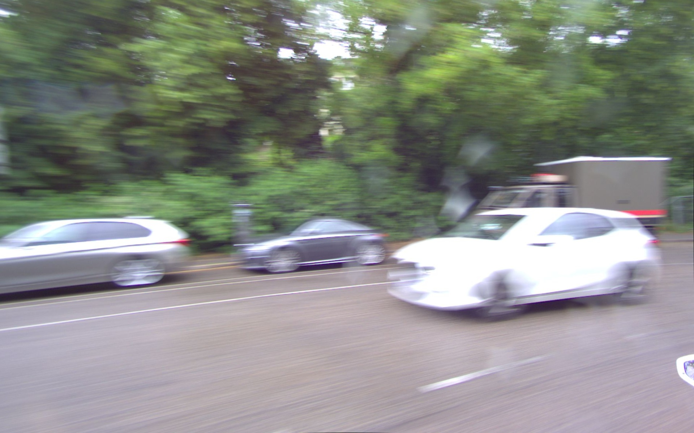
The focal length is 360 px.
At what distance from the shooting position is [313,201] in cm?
1319

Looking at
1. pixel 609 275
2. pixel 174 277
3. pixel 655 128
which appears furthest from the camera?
pixel 655 128

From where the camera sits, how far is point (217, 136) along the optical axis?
13837 mm

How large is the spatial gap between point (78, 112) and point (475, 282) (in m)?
13.8

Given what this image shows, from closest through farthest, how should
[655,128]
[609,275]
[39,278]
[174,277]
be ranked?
[609,275] → [39,278] → [174,277] → [655,128]

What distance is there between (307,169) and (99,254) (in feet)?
25.3

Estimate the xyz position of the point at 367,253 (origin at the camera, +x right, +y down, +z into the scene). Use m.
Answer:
(0.48, 0.93, 9.88)

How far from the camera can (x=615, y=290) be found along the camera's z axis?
6493 millimetres

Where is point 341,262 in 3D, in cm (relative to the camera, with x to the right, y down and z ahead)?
(-22, 114, 982)

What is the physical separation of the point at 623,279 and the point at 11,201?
14341 millimetres

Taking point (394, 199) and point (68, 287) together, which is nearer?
point (68, 287)

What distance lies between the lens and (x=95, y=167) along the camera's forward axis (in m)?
13.6

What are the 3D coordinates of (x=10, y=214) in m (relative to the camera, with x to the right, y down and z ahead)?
(-9.18, -0.13, 9.63)

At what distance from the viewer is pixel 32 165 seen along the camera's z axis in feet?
39.8

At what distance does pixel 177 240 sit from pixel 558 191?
11.3 m

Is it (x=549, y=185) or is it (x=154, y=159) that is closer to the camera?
(x=549, y=185)

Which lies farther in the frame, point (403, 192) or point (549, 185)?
point (403, 192)

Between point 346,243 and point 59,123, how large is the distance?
31.9 ft

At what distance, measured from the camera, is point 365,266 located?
9.26 m

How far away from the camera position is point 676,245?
1222cm

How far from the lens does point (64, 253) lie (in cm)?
673

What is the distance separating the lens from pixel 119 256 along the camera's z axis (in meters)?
7.33

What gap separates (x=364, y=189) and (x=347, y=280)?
8.01 metres
